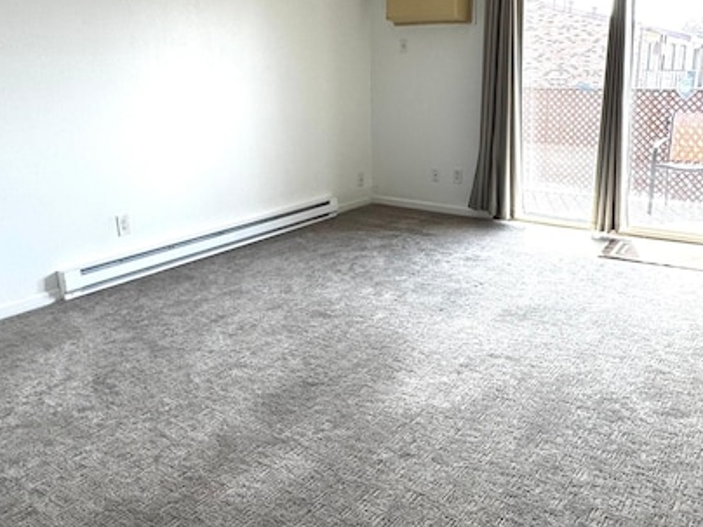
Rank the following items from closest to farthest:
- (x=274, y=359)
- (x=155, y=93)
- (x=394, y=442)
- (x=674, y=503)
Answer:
(x=674, y=503) < (x=394, y=442) < (x=274, y=359) < (x=155, y=93)

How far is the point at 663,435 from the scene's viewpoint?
6.97 feet

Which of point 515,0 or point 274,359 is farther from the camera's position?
point 515,0

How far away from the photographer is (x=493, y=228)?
4.79 m

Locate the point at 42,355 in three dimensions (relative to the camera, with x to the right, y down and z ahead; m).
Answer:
(-1.36, 0.40, 2.96)

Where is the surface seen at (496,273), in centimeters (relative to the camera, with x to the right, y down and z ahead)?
(90, 6, 379)

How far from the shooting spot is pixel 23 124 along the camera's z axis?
10.9ft

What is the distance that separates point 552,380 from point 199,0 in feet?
10.4

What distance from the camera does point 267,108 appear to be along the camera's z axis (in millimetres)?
4631

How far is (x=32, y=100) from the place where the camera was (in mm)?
3329

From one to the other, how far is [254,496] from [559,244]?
10.1 feet

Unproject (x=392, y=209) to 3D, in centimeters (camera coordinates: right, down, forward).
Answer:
(37, -48, 548)

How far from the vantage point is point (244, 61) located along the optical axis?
4394mm

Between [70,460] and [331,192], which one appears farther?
[331,192]

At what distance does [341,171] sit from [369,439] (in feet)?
11.4

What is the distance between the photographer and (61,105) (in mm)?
3458

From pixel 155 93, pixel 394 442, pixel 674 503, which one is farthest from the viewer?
pixel 155 93

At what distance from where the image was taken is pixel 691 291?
341 centimetres

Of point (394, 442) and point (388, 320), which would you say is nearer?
point (394, 442)

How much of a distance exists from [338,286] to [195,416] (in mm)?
1440

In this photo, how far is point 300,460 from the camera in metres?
2.11

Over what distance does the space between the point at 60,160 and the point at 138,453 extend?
1959mm

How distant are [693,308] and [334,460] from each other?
217 cm
